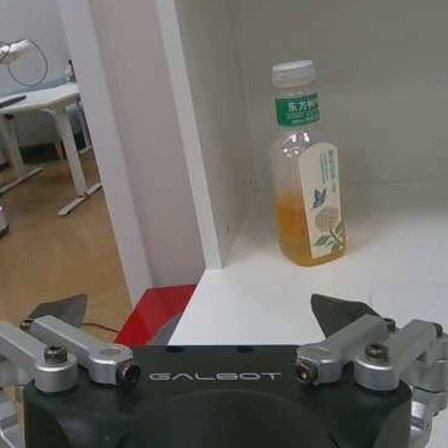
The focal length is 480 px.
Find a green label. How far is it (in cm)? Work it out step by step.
Location: (293, 110)
Edges: (276, 113), (318, 108)
Span in the image = sqrt((318 - 276)^2 + (113 - 108)^2) = 42 px
True span ≈ 4.0 cm
Distance = focal length * true span / span in the image = 480 * 4.0 / 42 = 45.7 cm
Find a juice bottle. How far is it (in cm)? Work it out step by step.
Location: (304, 161)
Edges: (295, 63), (314, 264)
Span in the image = sqrt((314 - 295)^2 + (264 - 63)^2) = 202 px
True span ≈ 20.2 cm
Distance = focal length * true span / span in the image = 480 * 20.2 / 202 = 48.0 cm
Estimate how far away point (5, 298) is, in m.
2.206
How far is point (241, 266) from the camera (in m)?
0.525
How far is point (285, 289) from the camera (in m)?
0.464
